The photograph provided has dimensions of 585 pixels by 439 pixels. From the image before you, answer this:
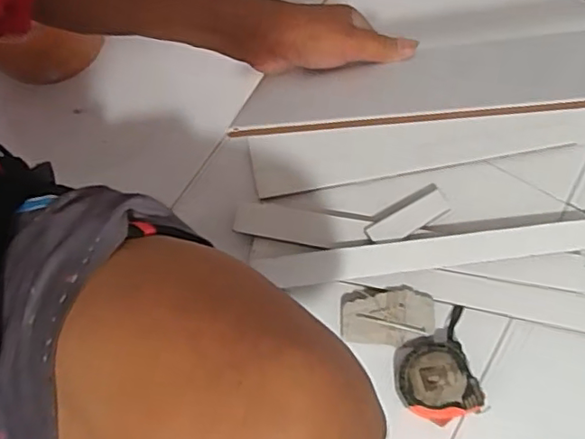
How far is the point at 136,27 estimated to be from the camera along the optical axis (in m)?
0.45

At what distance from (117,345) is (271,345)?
3.34 inches

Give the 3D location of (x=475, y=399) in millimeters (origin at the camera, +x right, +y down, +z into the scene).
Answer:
(184, 182, 596)

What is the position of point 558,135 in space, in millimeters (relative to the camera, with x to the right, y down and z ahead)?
(333, -104, 739)

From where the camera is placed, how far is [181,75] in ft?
2.54

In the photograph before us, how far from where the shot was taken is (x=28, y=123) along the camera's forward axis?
0.76m

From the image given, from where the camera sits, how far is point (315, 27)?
1.571ft

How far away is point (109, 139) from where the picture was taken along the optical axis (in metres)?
0.74

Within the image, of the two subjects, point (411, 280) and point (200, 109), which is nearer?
point (411, 280)

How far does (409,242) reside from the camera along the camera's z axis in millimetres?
657

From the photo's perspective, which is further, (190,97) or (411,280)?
(190,97)

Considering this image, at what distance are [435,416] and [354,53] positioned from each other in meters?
0.37

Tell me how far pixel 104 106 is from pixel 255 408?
23.52 inches

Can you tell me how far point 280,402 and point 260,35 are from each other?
12.31 inches

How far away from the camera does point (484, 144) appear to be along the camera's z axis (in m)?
0.74

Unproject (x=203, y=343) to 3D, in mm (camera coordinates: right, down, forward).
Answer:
(-45, 63, 302)

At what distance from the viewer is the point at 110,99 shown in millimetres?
777

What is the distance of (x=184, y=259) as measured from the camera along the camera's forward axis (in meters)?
0.37

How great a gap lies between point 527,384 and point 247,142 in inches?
16.74

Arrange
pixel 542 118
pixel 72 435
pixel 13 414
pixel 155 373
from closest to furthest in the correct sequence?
pixel 155 373 → pixel 72 435 → pixel 13 414 → pixel 542 118

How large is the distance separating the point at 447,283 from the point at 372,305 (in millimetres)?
93

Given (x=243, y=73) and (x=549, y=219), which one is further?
(x=243, y=73)

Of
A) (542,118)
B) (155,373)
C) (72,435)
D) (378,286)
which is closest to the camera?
(155,373)
